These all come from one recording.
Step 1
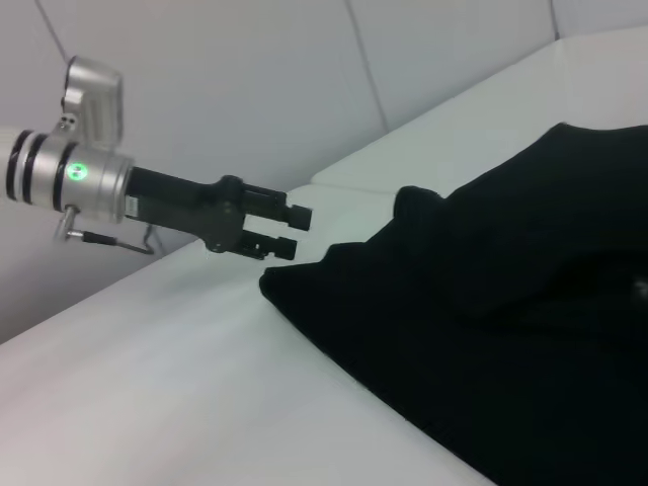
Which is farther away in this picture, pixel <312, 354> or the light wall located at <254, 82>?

My answer is the light wall located at <254, 82>.

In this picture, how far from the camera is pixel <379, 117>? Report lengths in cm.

96.5cm.

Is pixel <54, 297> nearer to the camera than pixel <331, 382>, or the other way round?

pixel <331, 382>

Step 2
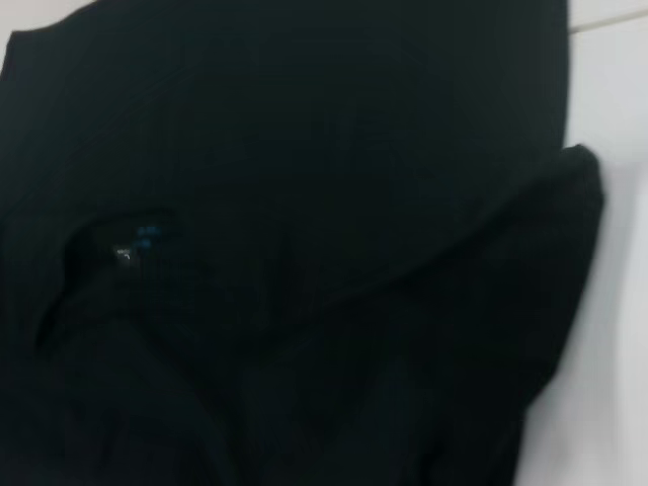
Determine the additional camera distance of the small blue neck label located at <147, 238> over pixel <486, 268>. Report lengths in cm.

The small blue neck label located at <147, 238> sits 12.2cm further back.

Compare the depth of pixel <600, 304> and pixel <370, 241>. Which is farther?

The farther one is pixel <370, 241>.

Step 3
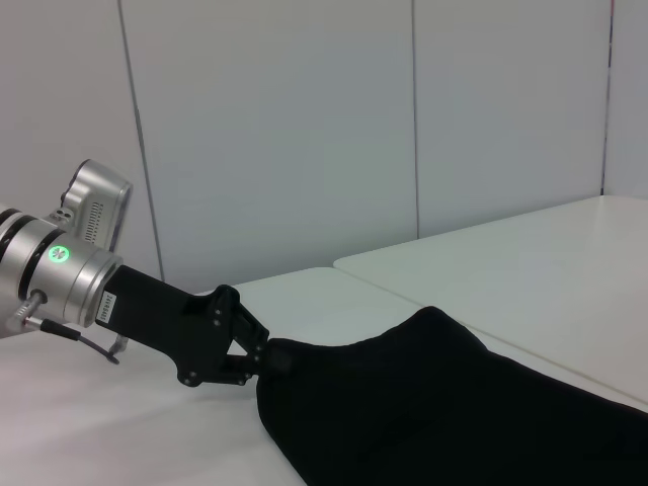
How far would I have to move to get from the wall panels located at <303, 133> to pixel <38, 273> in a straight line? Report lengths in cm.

About 47.4cm.

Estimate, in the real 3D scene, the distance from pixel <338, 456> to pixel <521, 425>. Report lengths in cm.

Estimated: 12.9cm.

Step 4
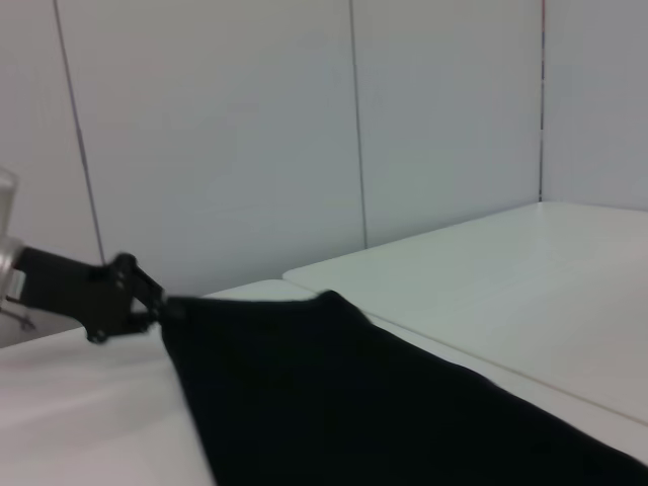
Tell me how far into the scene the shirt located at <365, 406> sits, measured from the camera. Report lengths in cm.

47.7cm.

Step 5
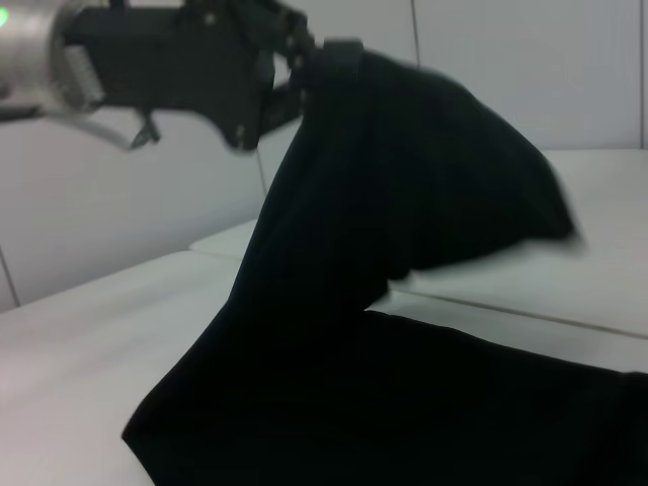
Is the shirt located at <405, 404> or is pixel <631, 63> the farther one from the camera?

Looks like pixel <631, 63>.

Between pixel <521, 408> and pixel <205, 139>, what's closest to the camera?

Should be pixel <521, 408>.

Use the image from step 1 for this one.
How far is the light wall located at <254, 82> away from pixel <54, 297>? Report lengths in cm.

It's about 38.7cm.

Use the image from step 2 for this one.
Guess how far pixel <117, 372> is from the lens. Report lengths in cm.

Roughly 35.6cm from the viewpoint.

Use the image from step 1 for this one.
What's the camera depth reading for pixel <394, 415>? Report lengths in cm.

Roughly 35.7cm.

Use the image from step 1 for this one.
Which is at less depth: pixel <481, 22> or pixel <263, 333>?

The closer one is pixel <263, 333>.

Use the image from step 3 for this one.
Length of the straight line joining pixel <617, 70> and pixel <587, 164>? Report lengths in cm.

Estimated: 16.0cm.

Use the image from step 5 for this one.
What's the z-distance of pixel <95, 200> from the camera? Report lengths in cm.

Estimated at 83.1cm.

